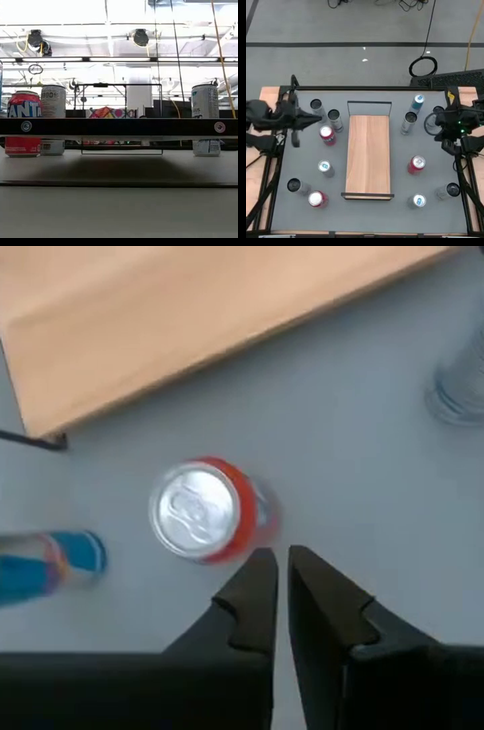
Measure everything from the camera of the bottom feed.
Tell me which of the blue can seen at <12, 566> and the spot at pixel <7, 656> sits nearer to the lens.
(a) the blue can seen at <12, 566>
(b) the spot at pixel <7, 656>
b
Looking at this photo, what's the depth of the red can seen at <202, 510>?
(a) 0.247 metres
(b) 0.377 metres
a
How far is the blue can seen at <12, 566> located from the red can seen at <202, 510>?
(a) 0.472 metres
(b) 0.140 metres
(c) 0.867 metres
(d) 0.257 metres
b
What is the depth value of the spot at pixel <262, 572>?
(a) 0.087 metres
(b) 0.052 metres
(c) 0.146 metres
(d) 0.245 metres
a
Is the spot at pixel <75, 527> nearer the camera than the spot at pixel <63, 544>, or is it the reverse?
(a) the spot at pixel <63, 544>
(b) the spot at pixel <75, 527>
a
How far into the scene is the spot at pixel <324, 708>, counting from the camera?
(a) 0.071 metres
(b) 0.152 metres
a
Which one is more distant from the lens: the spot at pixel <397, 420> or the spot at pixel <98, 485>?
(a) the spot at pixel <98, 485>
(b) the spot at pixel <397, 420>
a
